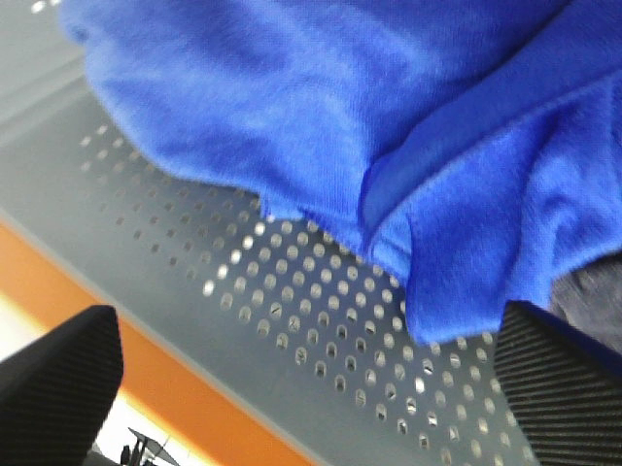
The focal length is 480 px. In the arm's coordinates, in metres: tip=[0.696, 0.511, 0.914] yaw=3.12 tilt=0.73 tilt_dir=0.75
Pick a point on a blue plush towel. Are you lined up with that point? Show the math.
Blue plush towel: pixel (389, 125)
Where the gripper would land if lowered straight down: (411, 191)
Offset right in the picture: about -0.025 m
Offset up in the picture: about -0.010 m, after correcting for the viewing angle (in raw pixels, the point is above the landing spot)
Picture right, in the arm's axes = (cos(yaw), sin(yaw)) = (cos(3.12), sin(3.12)) = (-1.000, 0.022)
Picture up, in the arm's axes = (-sin(yaw), cos(yaw)) = (-0.022, -1.000)
Move = offset right * picture right + offset up * picture up = -0.025 * (-1.000, 0.022) + (-0.010) * (-0.022, -1.000) = (0.025, 0.009) m
Target = tip + move = (0.696, 0.511) + (0.025, 0.009) = (0.721, 0.520) m
Length of the move = sqrt(0.025^2 + 0.009^2) = 0.027 m
Lined up (within 0.02 m)? 0.027 >= 0.02, so no
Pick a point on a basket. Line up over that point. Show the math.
Basket: pixel (321, 329)
Where the gripper would land if lowered straight down: (411, 191)
Offset right in the picture: about -0.019 m
Offset up in the picture: about -0.087 m
Picture right, in the arm's axes = (cos(yaw), sin(yaw)) = (cos(3.12), sin(3.12)) = (-1.000, 0.022)
Picture up, in the arm's axes = (-sin(yaw), cos(yaw)) = (-0.022, -1.000)
Move = offset right * picture right + offset up * picture up = -0.019 * (-1.000, 0.022) + (-0.087) * (-0.022, -1.000) = (0.021, 0.087) m
Target = tip + move = (0.696, 0.511) + (0.021, 0.087) = (0.717, 0.598) m
Length of the move = sqrt(0.021^2 + 0.087^2) = 0.089 m
Lined up already (within 0.02 m)? 0.089 >= 0.02, so no
